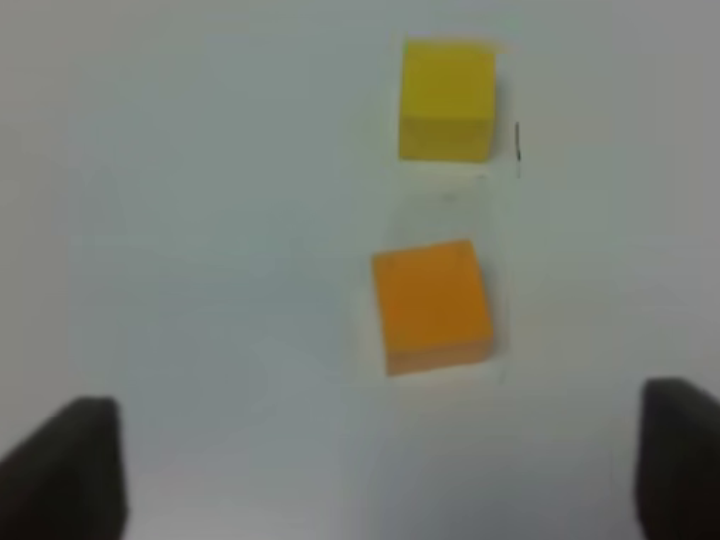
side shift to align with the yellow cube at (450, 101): 5.0 cm right
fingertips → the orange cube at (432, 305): 20.7 cm
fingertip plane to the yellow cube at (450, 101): 25.4 cm
